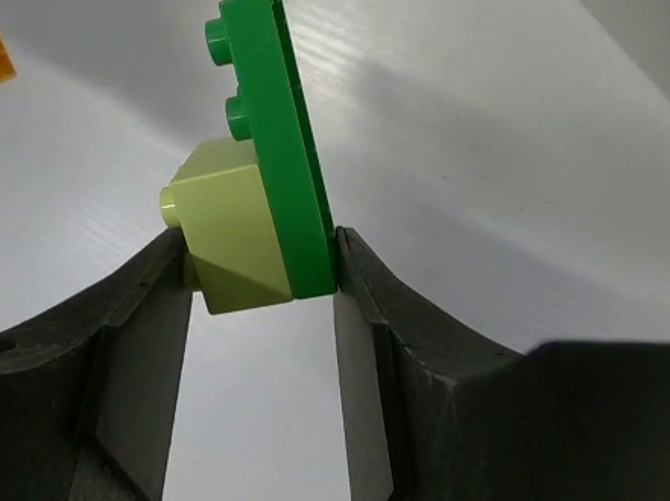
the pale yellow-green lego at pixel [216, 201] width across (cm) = 2
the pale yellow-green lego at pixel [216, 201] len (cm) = 4
